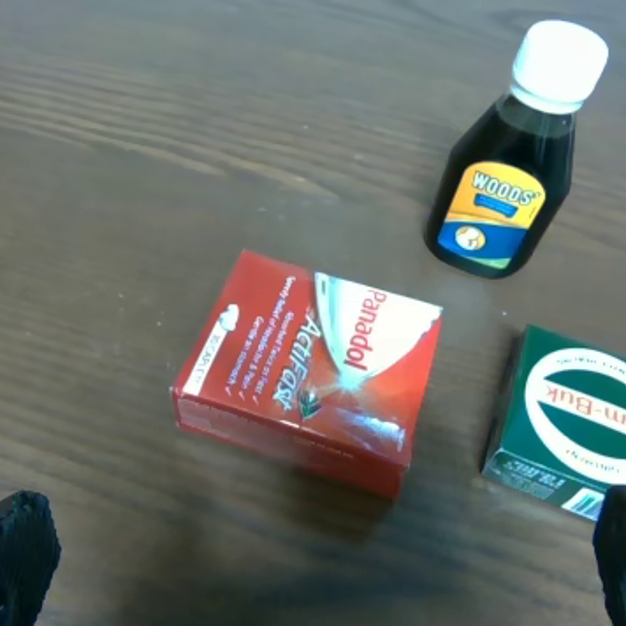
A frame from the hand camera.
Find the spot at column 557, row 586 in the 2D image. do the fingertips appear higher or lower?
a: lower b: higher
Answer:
b
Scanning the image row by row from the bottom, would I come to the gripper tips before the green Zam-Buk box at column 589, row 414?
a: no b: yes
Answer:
b
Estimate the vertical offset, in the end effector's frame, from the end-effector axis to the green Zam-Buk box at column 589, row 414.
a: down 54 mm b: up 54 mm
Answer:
a
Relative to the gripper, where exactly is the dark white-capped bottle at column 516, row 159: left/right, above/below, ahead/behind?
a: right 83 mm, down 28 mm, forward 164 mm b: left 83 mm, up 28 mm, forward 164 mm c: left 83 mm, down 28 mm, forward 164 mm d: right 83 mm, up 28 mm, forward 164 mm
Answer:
d
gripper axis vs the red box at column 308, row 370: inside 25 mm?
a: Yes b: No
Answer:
b
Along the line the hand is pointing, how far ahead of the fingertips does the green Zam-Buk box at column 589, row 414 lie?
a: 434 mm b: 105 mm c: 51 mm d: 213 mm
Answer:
b
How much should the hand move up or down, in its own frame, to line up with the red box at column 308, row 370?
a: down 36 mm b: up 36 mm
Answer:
a
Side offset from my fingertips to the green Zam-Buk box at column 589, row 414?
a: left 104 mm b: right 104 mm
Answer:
b
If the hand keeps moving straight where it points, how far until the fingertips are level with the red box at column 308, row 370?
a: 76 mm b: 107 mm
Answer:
b
